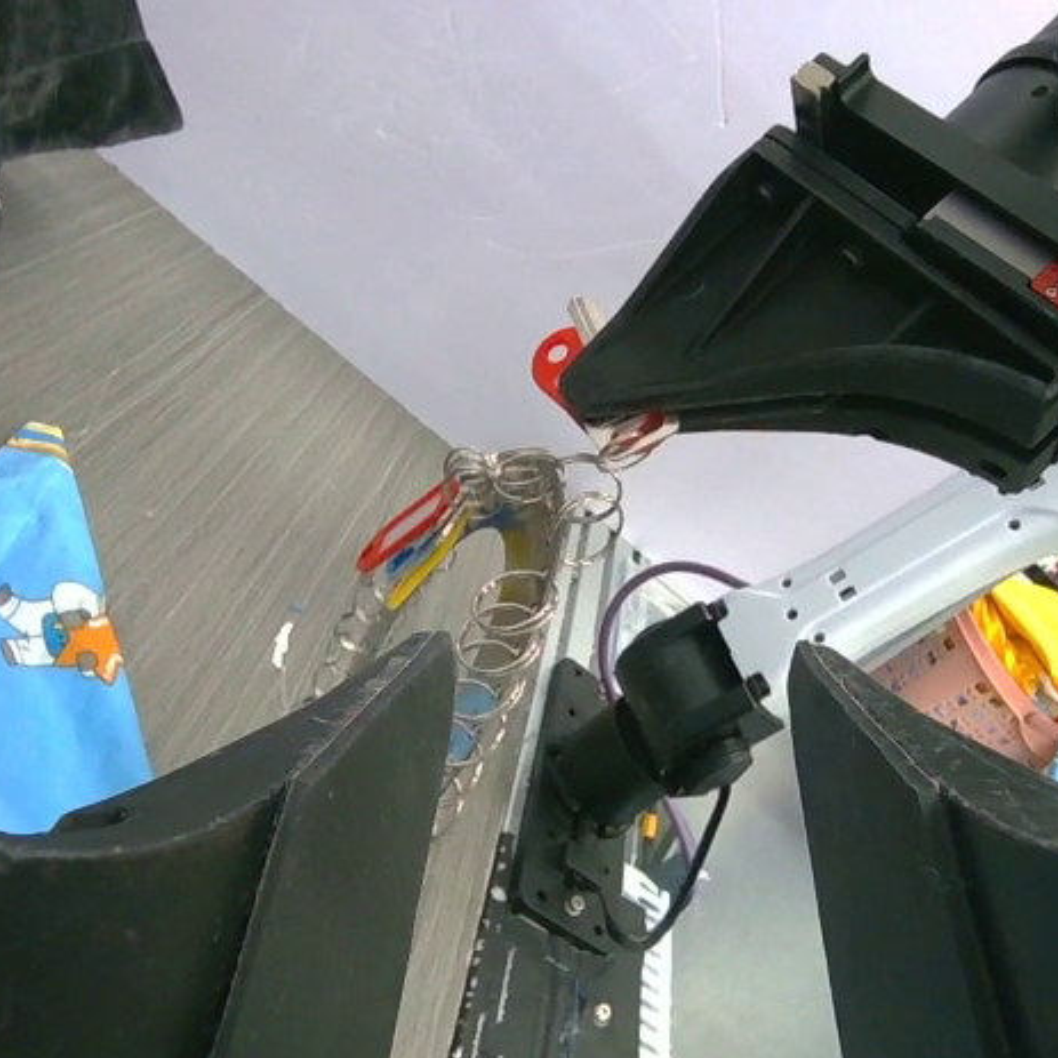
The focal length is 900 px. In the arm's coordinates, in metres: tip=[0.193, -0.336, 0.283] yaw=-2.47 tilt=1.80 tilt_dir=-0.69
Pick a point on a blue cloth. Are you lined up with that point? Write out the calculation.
Blue cloth: at (19, 718)
Where the gripper would land if lowered straight down: below the picture
Error right in the picture ≈ -0.078 m
Error up in the picture ≈ 0.126 m
Picture right, in the arm's axes = (cos(yaw), sin(yaw)) = (cos(-2.47), sin(-2.47)) = (-0.783, -0.622)
Picture up, in the arm's axes = (-sin(yaw), cos(yaw)) = (0.622, -0.783)
Move = error right × picture right + error up × picture up = -0.078 × (-0.783, -0.622) + 0.126 × (0.622, -0.783) = (0.139, -0.050) m
Target = tip + move = (0.193, -0.336) + (0.139, -0.050) = (0.332, -0.386) m
Distance to move = √(0.139² + (-0.050)²) = 0.148 m
Lined up (within 0.02 m)? 0.148 ≥ 0.02, so no
